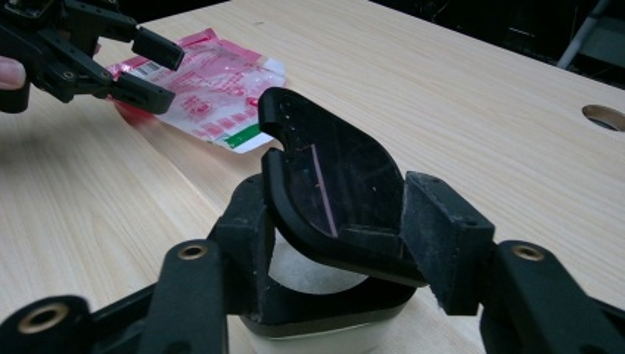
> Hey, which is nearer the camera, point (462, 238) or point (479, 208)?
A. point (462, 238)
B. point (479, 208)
A. point (462, 238)
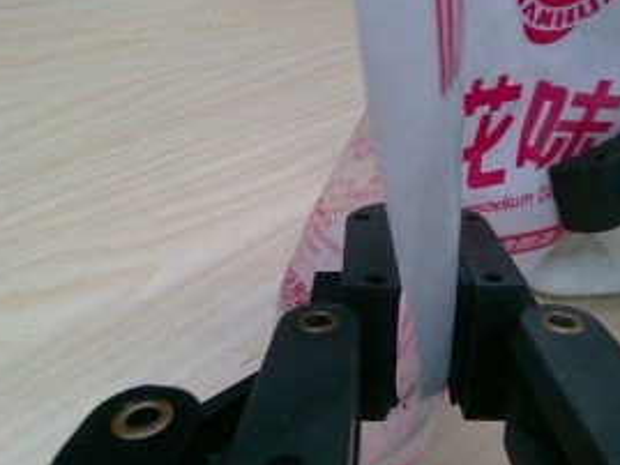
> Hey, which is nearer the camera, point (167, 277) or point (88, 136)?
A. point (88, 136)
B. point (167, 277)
B. point (167, 277)
